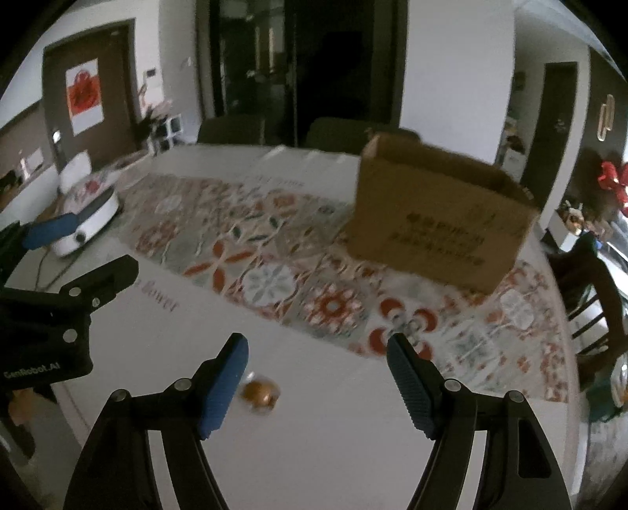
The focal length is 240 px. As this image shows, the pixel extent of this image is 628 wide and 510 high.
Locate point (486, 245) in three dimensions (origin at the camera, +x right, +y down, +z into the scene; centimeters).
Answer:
(20.7, -3.0, 24.4)

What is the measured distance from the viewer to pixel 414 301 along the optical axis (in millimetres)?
292

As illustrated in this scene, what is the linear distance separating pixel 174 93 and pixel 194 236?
7.008ft

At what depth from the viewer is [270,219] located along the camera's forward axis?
1.380ft

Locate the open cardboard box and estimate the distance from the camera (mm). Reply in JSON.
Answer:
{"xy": [436, 223], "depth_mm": 258}

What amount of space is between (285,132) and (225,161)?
1.13 meters

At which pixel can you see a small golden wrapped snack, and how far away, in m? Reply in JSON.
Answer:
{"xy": [259, 394], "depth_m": 0.197}

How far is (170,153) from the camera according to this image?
33.09 inches

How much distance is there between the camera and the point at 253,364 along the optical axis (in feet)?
0.76

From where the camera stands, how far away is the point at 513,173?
7.620 ft

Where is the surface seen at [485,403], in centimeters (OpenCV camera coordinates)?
(6.0, 4.7, 6.1)

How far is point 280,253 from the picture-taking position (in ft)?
1.17

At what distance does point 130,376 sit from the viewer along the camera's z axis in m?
0.20

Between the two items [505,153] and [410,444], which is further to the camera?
[505,153]

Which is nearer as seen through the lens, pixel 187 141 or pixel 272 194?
pixel 272 194

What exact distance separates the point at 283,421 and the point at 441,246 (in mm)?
266

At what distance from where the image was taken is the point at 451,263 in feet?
0.94

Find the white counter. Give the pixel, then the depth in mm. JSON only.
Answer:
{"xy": [334, 431], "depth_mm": 185}

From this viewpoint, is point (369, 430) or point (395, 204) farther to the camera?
point (395, 204)

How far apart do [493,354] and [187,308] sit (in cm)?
39.5
